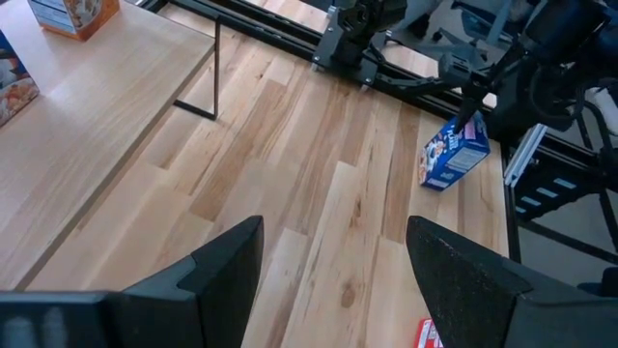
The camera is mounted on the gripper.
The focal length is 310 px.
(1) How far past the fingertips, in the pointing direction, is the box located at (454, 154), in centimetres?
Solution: 34.5
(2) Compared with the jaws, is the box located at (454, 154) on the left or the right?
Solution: right
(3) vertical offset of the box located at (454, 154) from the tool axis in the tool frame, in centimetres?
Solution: down: 7.0
